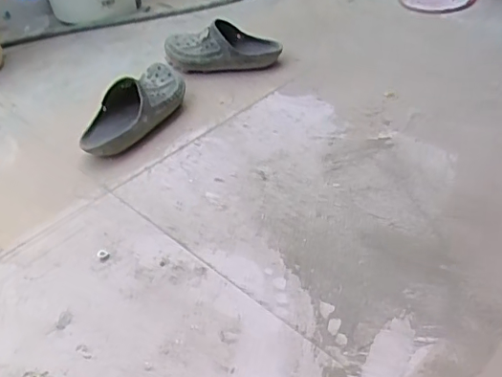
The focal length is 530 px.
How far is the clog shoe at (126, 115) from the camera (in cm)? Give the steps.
Opposite edges: (81, 149), (176, 71)
Actual span across the line of sight ≈ 21.9 cm
Span in pixels = √((176 − 81)² + (149 − 71)²) = 123 px
Depth = focal length × actual span ÷ span in pixels = 530 × 21.9 ÷ 123 = 94.4 cm
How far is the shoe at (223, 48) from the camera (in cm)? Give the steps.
Opposite edges: (165, 52), (282, 45)
Actual span across the line of sight ≈ 23.7 cm
Span in pixels = √((282 − 165)² + (52 − 45)²) = 117 px
Depth = focal length × actual span ÷ span in pixels = 530 × 23.7 ÷ 117 = 107.4 cm
